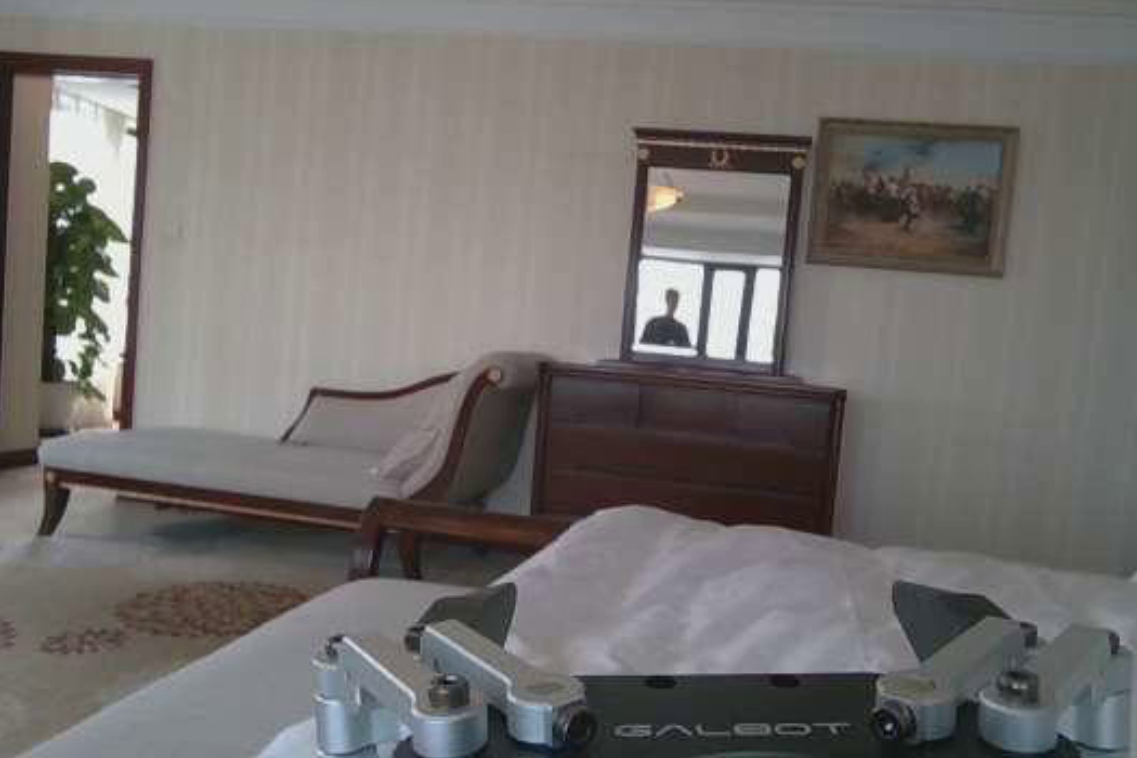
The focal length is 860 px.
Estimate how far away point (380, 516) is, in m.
1.805
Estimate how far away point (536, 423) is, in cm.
344.5
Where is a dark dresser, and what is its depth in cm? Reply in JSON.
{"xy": [715, 447], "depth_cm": 316.2}
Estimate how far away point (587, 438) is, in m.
3.222
